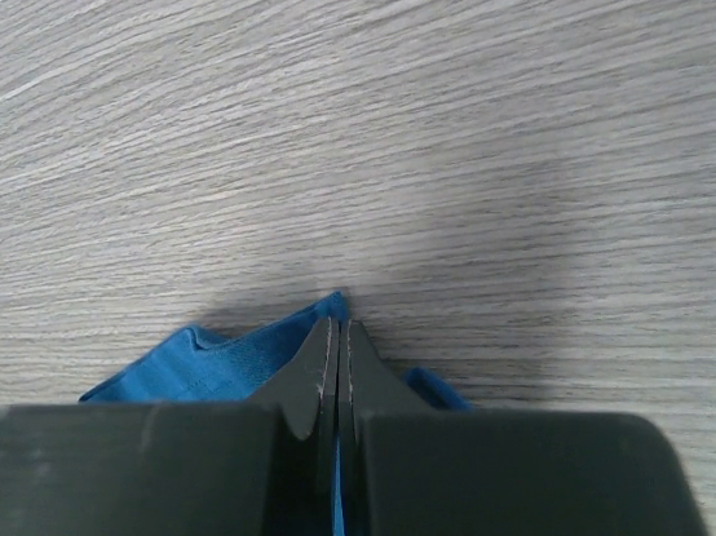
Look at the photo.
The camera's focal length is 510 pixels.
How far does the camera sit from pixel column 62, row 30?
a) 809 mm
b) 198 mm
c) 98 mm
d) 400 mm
b) 198 mm
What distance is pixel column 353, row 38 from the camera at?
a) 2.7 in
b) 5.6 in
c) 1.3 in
b) 5.6 in
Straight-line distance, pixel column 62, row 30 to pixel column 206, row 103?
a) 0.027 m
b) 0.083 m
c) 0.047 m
b) 0.083 m
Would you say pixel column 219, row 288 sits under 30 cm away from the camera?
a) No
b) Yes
b) Yes
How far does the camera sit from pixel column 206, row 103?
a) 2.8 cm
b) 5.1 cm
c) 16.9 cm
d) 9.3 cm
c) 16.9 cm
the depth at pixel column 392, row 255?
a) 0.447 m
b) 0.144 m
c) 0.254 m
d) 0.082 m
b) 0.144 m
